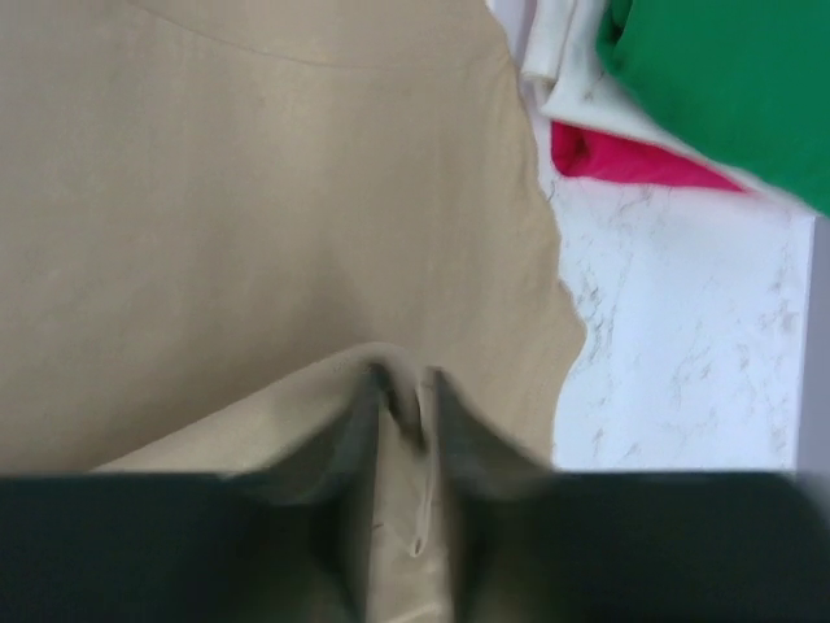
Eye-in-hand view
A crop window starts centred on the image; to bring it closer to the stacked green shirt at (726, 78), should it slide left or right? right
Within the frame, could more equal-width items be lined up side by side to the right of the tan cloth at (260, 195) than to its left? yes
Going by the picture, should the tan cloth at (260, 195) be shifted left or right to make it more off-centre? left
